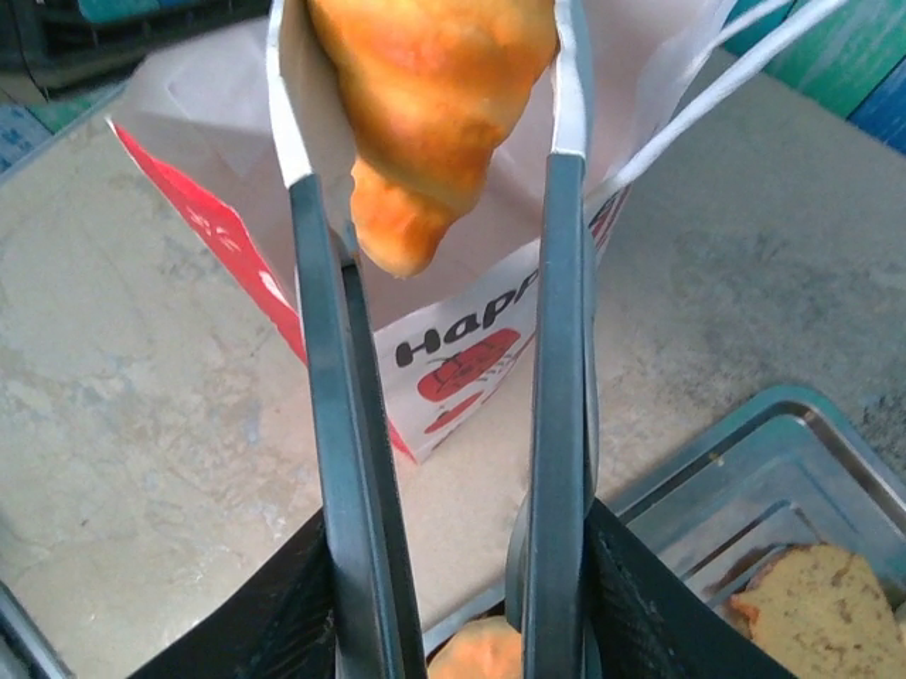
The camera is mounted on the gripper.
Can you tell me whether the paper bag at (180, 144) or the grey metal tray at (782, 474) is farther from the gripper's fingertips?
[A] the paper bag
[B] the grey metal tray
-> B
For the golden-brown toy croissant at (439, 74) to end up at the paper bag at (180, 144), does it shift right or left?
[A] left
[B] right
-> A
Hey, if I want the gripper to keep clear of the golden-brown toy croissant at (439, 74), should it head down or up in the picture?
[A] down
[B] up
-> A
